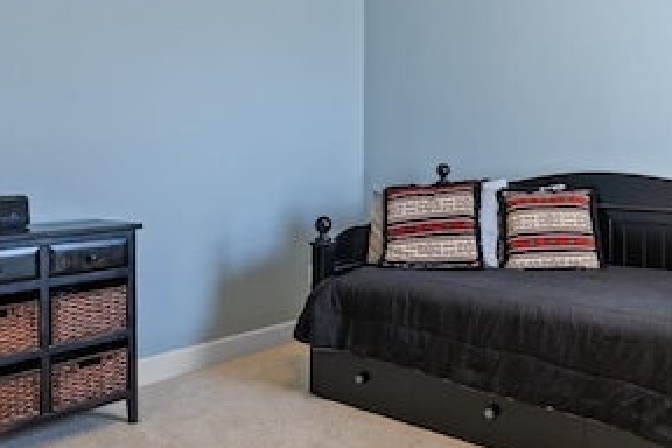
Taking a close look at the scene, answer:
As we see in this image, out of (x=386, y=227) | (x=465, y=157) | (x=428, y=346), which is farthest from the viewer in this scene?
(x=465, y=157)

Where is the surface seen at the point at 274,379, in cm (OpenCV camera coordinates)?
(-27, 73, 357)

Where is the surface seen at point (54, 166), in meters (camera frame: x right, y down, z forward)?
(-1.16, -0.26, 3.26)

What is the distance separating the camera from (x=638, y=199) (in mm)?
3120

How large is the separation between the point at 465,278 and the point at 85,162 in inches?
69.0

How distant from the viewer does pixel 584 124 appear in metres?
3.38

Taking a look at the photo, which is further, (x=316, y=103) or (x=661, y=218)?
(x=316, y=103)

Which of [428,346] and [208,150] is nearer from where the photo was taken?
[428,346]

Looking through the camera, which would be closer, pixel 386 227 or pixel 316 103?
pixel 386 227

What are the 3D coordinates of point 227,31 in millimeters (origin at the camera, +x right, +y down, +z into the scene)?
(-551, -1017, 3775)

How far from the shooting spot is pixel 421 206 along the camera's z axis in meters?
3.27

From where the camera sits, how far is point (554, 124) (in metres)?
3.51

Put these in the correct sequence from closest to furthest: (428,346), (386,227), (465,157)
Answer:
(428,346) → (386,227) → (465,157)

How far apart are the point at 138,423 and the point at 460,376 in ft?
4.43

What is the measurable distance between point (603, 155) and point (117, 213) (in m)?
2.31

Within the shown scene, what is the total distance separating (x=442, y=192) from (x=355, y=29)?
5.24ft

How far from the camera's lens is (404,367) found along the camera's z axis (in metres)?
2.89

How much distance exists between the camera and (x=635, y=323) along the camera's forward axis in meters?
2.20

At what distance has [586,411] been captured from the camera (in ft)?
7.57

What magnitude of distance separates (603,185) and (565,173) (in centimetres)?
24

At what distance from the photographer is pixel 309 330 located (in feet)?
10.3

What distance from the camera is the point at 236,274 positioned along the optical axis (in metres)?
3.95

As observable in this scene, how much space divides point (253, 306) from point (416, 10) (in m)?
1.94
